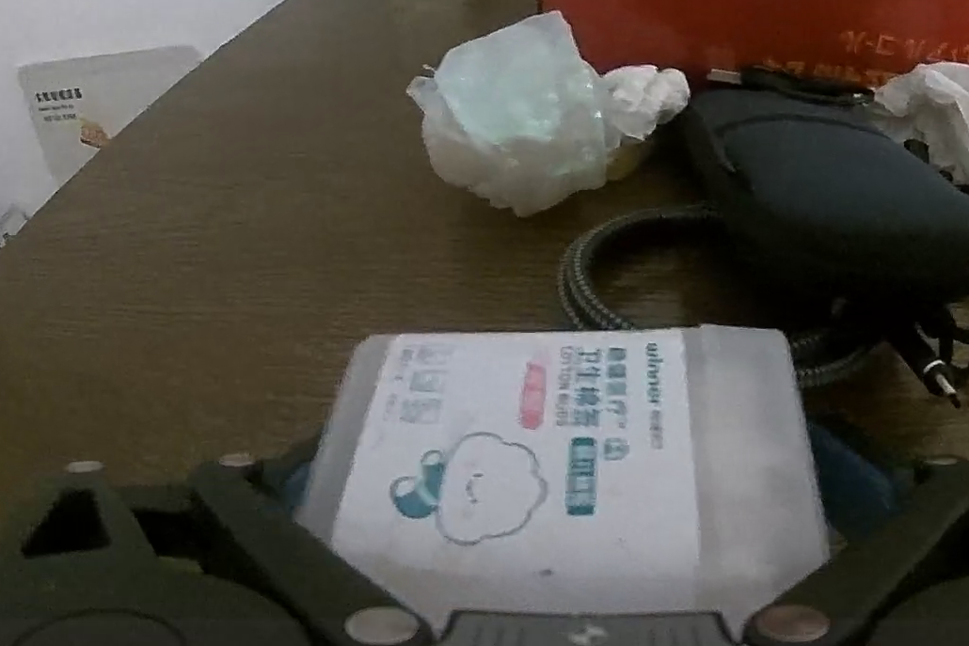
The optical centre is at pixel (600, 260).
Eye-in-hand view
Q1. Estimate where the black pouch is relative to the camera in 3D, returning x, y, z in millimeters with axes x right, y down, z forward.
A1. (56, -10, 154)

